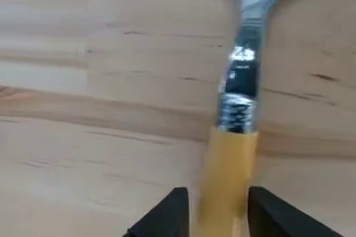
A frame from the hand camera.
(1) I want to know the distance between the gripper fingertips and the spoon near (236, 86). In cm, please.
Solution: 3.6 cm
